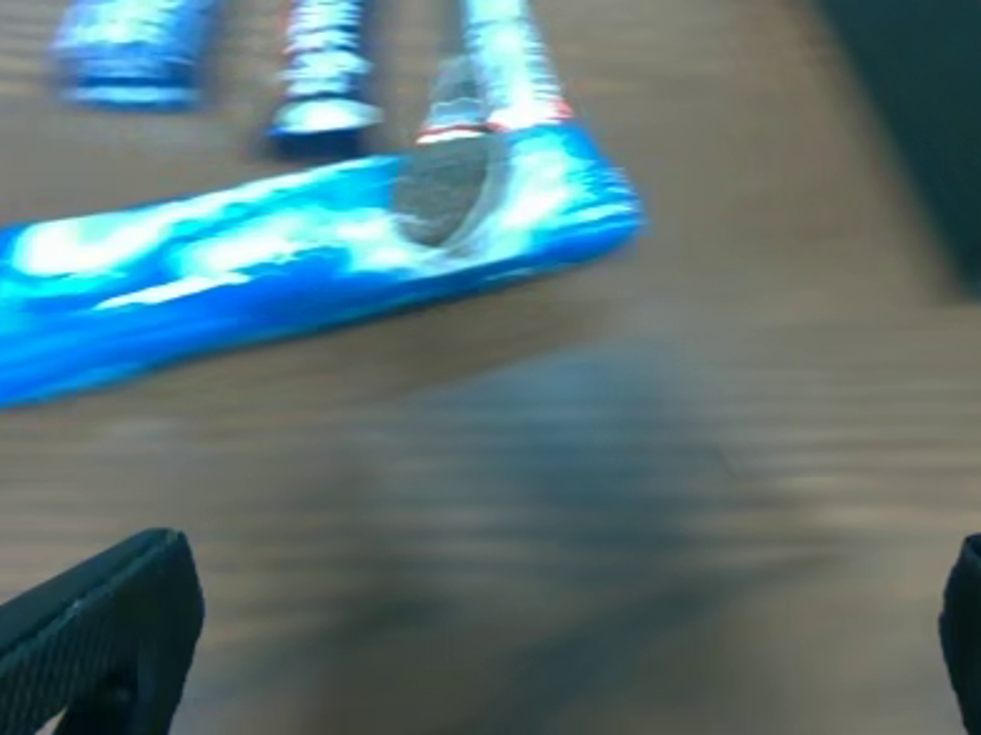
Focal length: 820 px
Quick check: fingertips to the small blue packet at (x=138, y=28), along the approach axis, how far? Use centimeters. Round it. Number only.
21
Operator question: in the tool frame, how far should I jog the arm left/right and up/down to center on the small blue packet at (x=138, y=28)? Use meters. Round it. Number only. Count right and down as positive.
(-0.14, -0.03)
